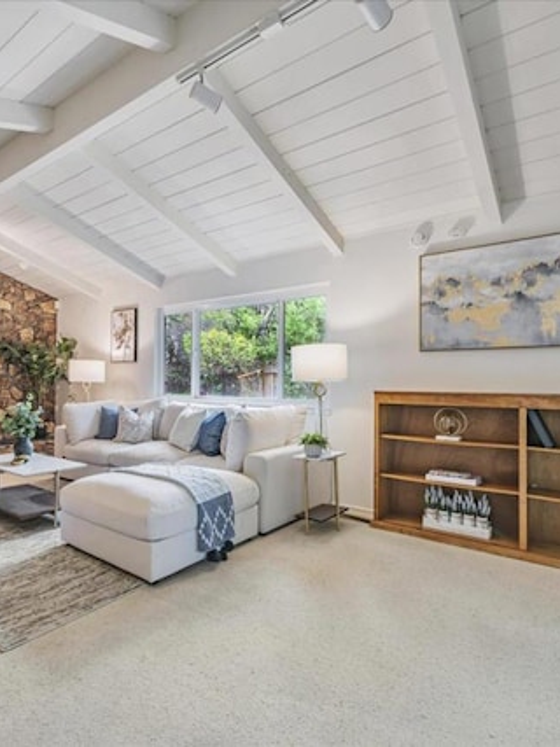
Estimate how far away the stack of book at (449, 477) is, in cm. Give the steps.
Edges: (424, 474), (482, 481)
Physical span: about 39.9 cm
Apparent span = sqrt((482 - 424)^2 + (481 - 474)^2) = 58 px
Focal length: about 510 px
Depth = focal length * physical span / apparent span = 510 * 39.9 / 58 = 350.8 cm
